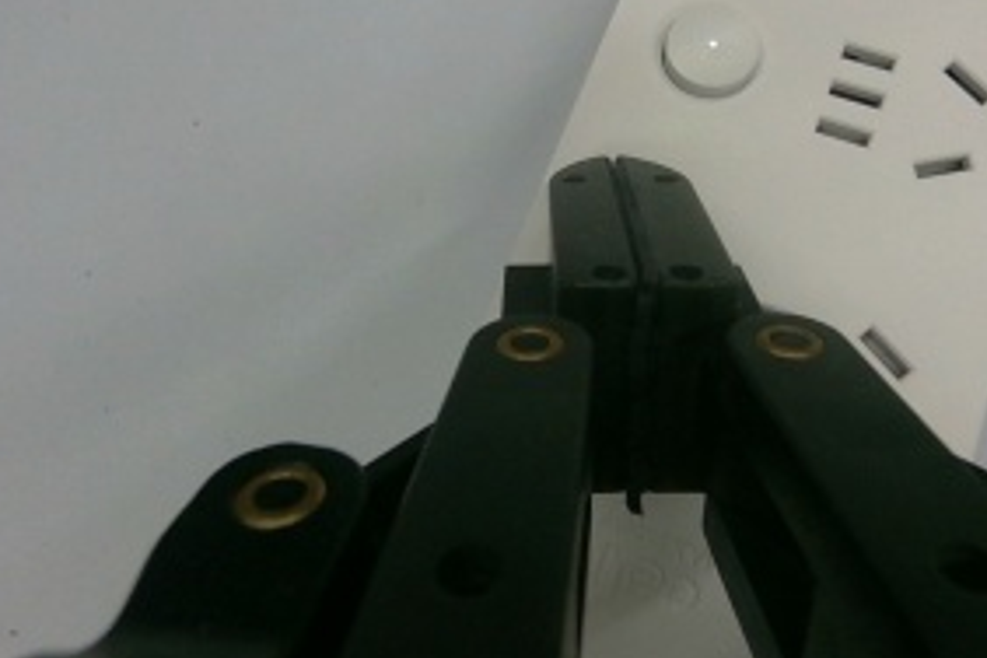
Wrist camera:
From the viewpoint of this photo, the round button seen at <712, 43> is 121 millimeters away.
The breadth of the round button seen at <712, 43> is about 16 millimeters.
Along the camera's viewing axis, the power strip seen at <834, 64> is 119 millimeters out.
